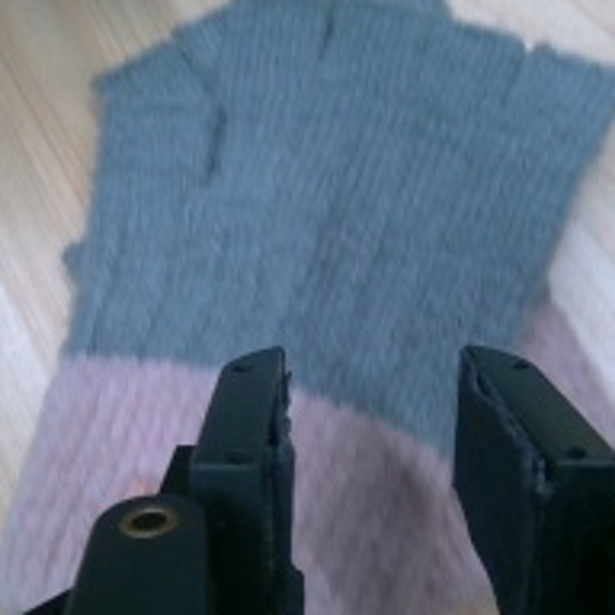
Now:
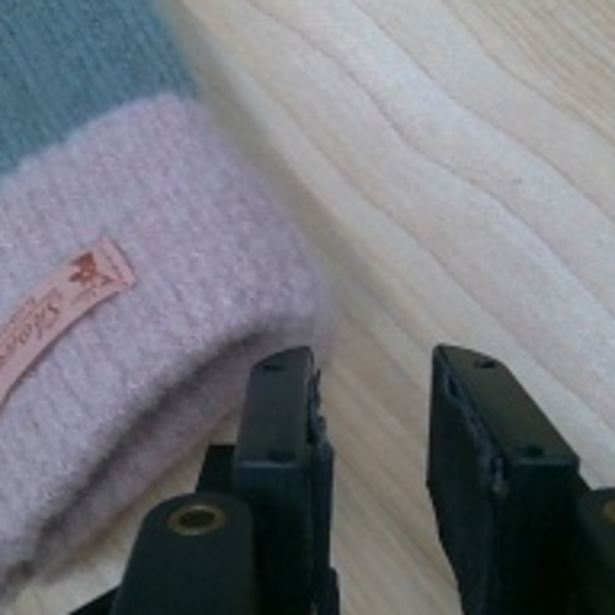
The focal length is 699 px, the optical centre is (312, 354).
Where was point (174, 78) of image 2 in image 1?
[538, 233]
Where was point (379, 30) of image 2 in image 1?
out of view
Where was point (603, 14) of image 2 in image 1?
out of view
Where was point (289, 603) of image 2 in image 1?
on the gripper
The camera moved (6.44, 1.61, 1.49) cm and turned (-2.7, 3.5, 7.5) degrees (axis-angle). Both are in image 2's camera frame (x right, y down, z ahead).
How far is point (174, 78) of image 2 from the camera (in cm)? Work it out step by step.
Same point in image 1: (538, 233)
Lens distortion: small
With the camera's turn undone = (538, 233) rotated by (2.7, -3.5, -7.5) degrees = (474, 176)
Shift in x = 474 - 174 = 300 px
Pixels from centre = 474 - 312 = 162 px
Depth = (focal length × move right - pixels from centre × move ahead) / shift = (699 × 6.44 - 162 × 1.49) / 300 = (4501.56 - 241.38) / 300 = 4260.18 / 300 = 14.2 cm
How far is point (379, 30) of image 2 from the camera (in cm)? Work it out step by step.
Same point in image 1: out of view, so can't triangulate
Depth ≈ 15.5 cm
